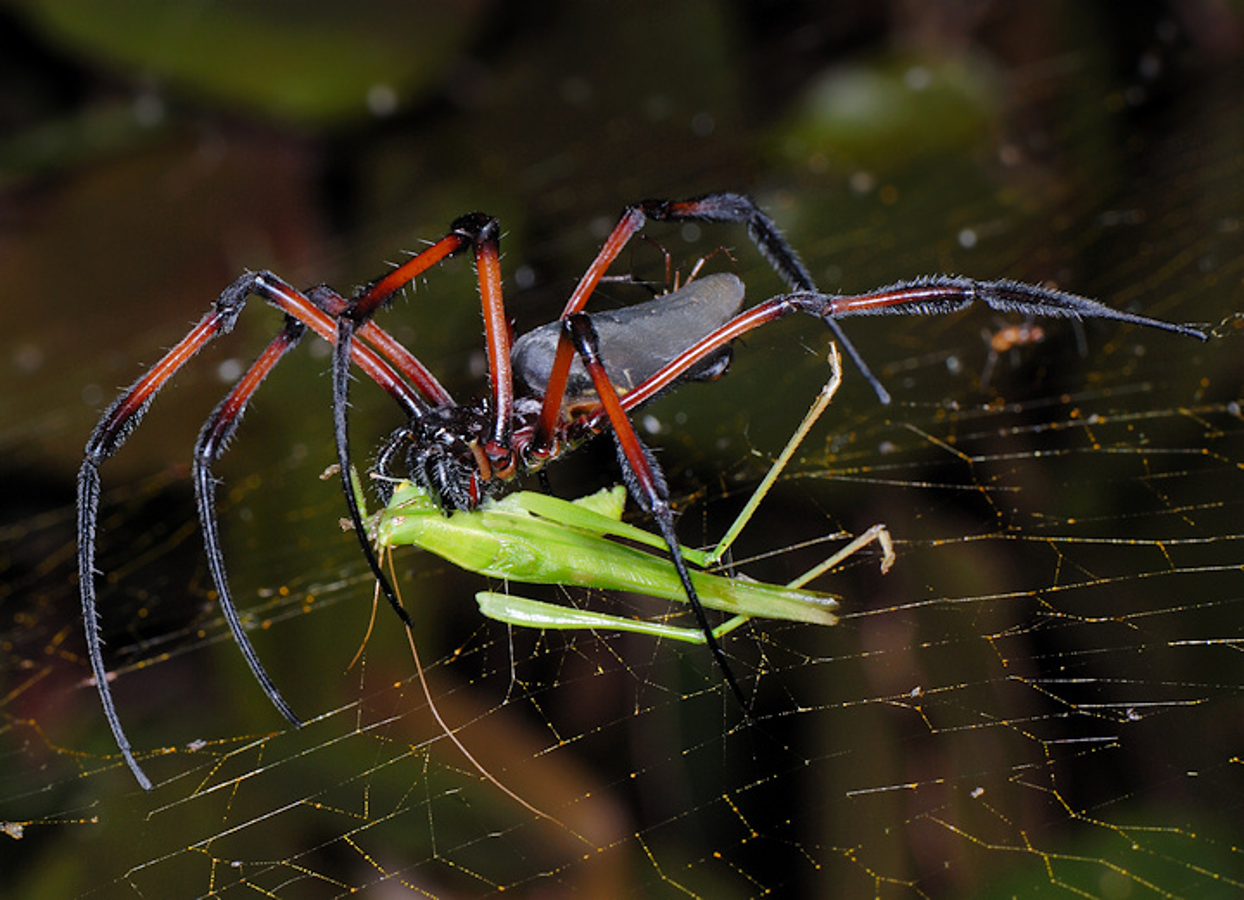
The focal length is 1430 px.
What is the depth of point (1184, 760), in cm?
12.2
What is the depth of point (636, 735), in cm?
13.5
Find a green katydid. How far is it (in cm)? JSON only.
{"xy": [607, 555], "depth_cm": 15.2}
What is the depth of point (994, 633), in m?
0.135
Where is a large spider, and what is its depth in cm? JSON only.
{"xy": [510, 418], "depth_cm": 16.7}
